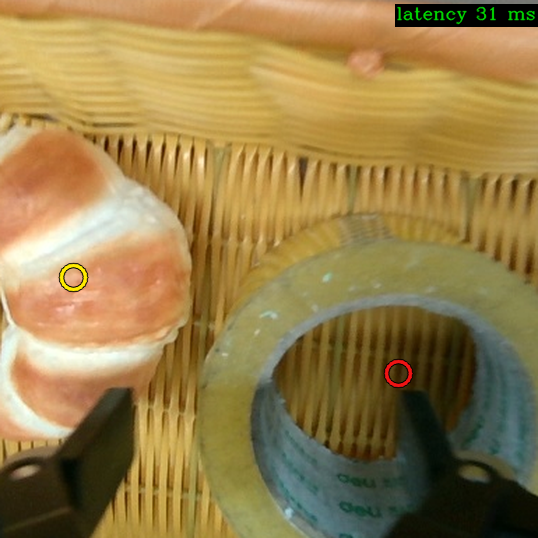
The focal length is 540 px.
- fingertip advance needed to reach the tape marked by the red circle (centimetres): 3.7
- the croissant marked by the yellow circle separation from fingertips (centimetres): 7.2
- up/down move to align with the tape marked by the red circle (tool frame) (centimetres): up 0.4
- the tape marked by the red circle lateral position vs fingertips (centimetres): right 4.7
